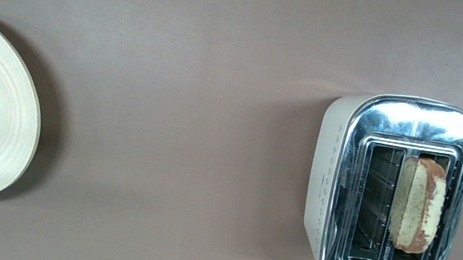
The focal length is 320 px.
[request] Should a person facing the camera turn left to look at the toaster?
[reply] yes
[request] After a horizontal flip of this frame, like a selfie preview, where would the toaster appear: right or left?
[reply] left
